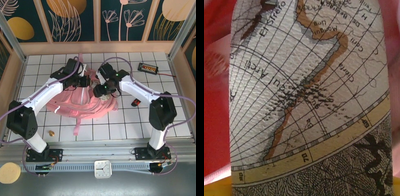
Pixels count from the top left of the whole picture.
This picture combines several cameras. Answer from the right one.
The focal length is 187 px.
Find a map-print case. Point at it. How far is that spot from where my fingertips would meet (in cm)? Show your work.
Where the fingertips would meet: pixel (312, 183), depth ~ 9.3 cm
Map-print case: pixel (308, 93), depth ~ 6.3 cm
Forward = object depth - fingertip depth = 6.3 - 9.3 = -3.0 cm
Right of the fingertips ~ -0.2 cm
Down from the fingertips ~ -4.2 cm
Distance = sqrt(forward**2 + right**2 + down**2) = sqrt((-3.0)**2 + (-0.2)**2 + (-4.2)**2) = 5.2 cm
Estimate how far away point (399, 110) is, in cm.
13.8
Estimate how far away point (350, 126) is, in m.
0.06
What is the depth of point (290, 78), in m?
0.06
